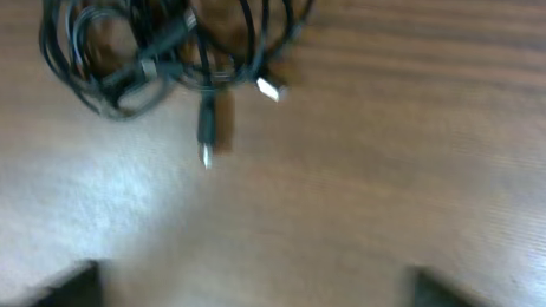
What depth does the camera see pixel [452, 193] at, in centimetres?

20.3 centimetres, roughly.

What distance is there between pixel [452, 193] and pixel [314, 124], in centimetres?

My estimate is 8.0 centimetres.

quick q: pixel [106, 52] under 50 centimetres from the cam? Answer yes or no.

yes

